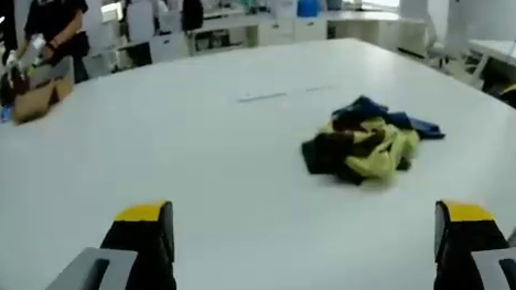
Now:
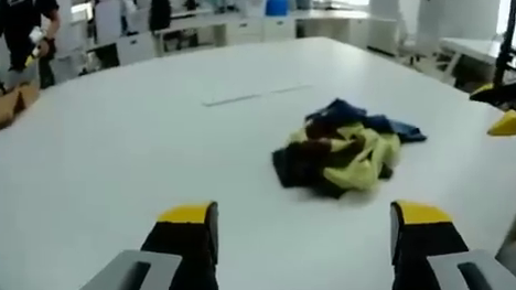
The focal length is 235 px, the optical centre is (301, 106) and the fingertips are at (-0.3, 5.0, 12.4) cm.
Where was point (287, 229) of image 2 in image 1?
[311, 211]
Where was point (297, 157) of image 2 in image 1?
[323, 148]
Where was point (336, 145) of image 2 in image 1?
[359, 137]
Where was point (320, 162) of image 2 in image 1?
[344, 152]
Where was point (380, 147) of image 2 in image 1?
[399, 140]
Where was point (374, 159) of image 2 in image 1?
[393, 151]
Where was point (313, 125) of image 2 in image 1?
[339, 119]
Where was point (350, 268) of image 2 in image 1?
[366, 247]
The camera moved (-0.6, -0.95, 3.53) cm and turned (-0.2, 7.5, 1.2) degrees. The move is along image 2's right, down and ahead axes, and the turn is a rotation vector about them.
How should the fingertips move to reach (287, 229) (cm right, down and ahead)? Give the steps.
In image 1: (311, 211)
Lens distortion: too large to triangulate
Depth by eye ≈ 24.7 cm
Right of the camera ≈ -1.7 cm
Down from the camera ≈ 14.4 cm
Offset = (right, down, depth) − fingertips = (-1.7, 14.4, 24.7) − (-0.3, 5.0, 12.4) = (-1.4, 9.4, 12.3) cm
Between the fingers? no
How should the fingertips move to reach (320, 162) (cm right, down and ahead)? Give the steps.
In image 1: (344, 152)
Lens distortion: small
Corrected for the turn = (344, 152) rotated by (0.2, -7.5, -1.2) degrees = (314, 150)
Shift in y = 150 − 162 = -12 px
Pixels from centre = 150 − 106 = 44 px
Depth = (focal length × move down − pixels from centre × move ahead) / shift = (235 × (-0.95) − 44 × 3.53) / (-12) = (-223.25 − 155.32) / (-12) = -378.57 / (-12) = 31.5 cm
Right of the camera ≈ 2.7 cm
Down from the camera ≈ 7.6 cm
Offset = (right, down, depth) − fingertips = (2.7, 7.6, 31.5) − (-0.3, 5.0, 12.4) = (3.0, 2.6, 19.1) cm
Between the fingers? no
